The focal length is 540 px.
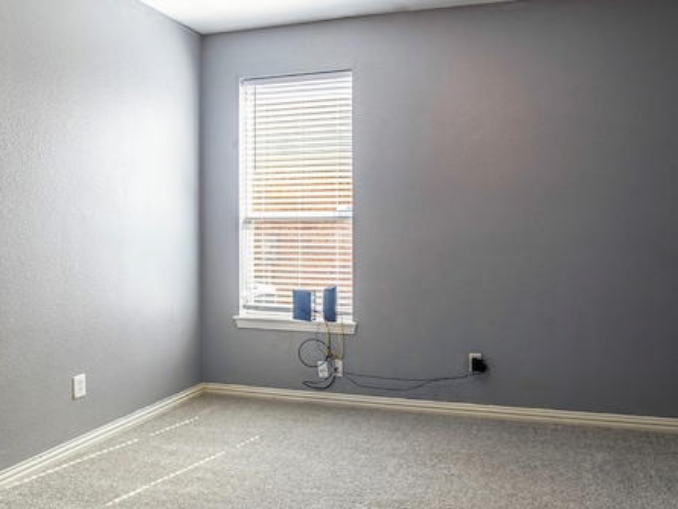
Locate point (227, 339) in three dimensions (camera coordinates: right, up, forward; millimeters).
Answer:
(-782, -602, 3968)

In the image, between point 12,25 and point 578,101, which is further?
point 578,101

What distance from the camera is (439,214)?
11.2 ft

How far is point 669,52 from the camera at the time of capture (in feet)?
9.69

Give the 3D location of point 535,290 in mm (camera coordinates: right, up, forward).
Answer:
(1204, -218, 3235)

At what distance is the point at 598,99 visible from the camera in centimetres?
309

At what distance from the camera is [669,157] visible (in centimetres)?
296

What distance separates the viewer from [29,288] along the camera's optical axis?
275cm

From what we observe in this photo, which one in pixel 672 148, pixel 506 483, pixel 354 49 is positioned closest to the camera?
pixel 506 483

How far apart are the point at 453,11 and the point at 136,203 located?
90.5 inches

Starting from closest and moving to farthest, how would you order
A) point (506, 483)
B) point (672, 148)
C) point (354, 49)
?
point (506, 483) < point (672, 148) < point (354, 49)

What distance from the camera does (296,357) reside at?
3.79 m

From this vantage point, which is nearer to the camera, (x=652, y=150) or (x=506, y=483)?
(x=506, y=483)

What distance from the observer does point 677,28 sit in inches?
116

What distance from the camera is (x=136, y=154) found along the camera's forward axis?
135 inches

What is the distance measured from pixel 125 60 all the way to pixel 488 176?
2.27 meters

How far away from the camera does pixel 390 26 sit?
11.5ft

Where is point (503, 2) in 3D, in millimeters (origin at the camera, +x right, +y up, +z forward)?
(1017, 1554, 3266)

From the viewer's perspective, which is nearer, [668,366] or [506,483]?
[506,483]

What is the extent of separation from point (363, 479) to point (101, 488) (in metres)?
1.17

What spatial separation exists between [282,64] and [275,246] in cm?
125

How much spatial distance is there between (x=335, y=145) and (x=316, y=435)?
6.09 ft

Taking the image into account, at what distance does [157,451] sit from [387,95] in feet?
8.17
